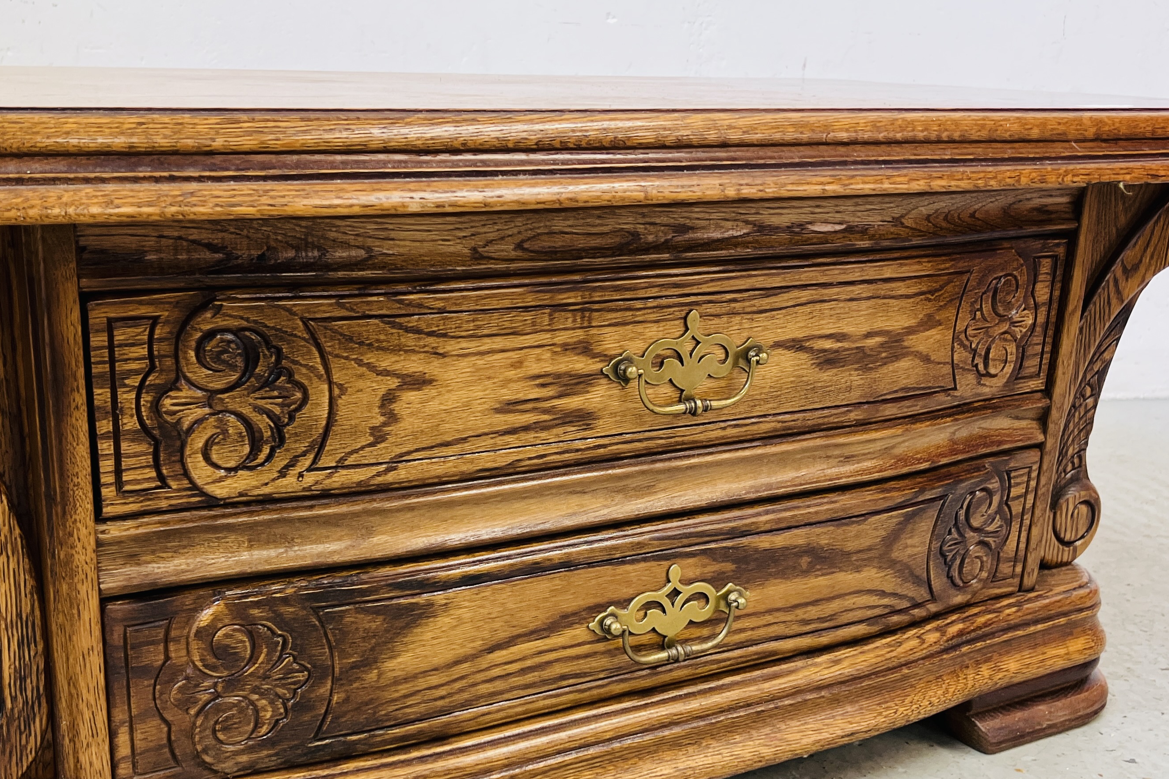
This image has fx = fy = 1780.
the carved drawer front located at <543, 368> camera depth: 955 mm
the wooden bracket foot located at <1028, 710> camera depth: 1226 mm
measured depth of the lower drawer located at <538, 621>: 1002 mm
the surface at <752, 370> observed depth: 1015 mm
depth at the surface at <260, 613>: 927 mm
